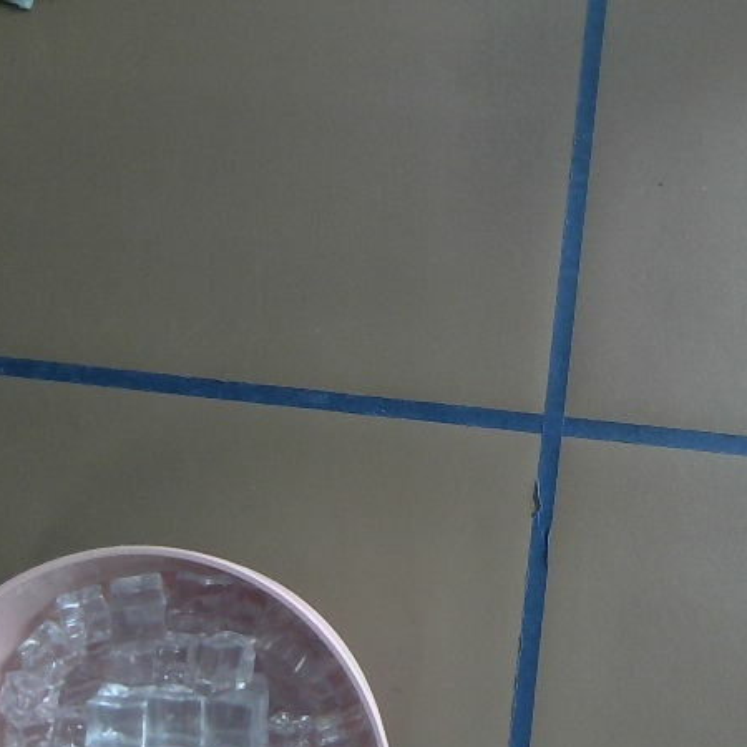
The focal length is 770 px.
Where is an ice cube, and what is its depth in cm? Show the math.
Pixel: (175, 706)
Endpoints: (146, 716), (201, 718)
Size in the image = √((201 − 146)² + (718 − 716)²) = 55 px
Real size ≈ 2.3 cm
Depth = focal length × real size ÷ size in the image = 770 × 2.3 ÷ 55 = 32.2 cm
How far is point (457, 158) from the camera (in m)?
0.410
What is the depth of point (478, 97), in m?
0.413
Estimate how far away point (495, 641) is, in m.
0.386
